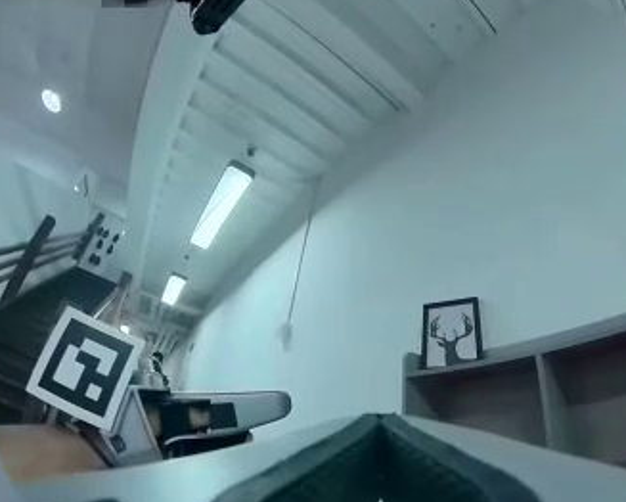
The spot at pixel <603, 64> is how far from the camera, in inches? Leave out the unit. 21.7
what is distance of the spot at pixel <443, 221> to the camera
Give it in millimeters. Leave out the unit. 915
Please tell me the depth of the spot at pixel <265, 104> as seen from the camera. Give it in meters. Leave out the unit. 1.892
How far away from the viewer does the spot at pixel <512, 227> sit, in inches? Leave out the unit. 26.1
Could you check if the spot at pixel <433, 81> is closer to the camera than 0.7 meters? No.
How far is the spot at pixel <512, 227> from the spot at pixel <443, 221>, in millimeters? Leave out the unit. 272
